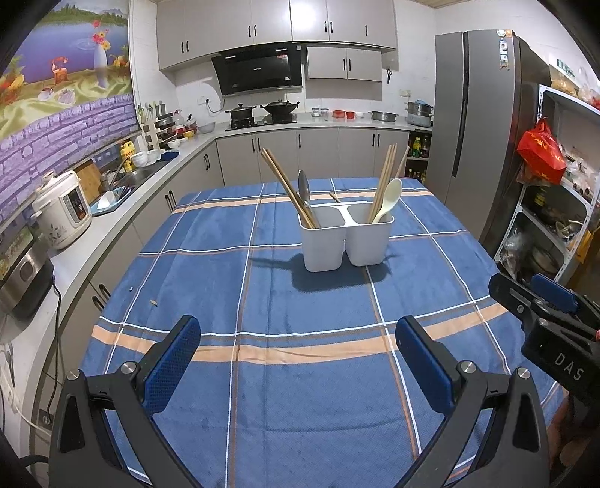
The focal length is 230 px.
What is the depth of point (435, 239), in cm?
45.7
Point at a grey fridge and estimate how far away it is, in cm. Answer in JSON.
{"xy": [476, 141], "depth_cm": 112.0}
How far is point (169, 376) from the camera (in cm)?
7.4
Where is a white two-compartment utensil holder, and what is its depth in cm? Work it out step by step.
Pixel: (344, 229)
Edge pixels: (302, 240), (391, 229)
Span in the image = sqrt((391 - 302)^2 + (240 - 229)^2) = 90 px
Actual span: about 14.7 cm
Depth = focal length * actual span / span in the image = 230 * 14.7 / 90 = 37.6 cm
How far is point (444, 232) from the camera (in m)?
0.474
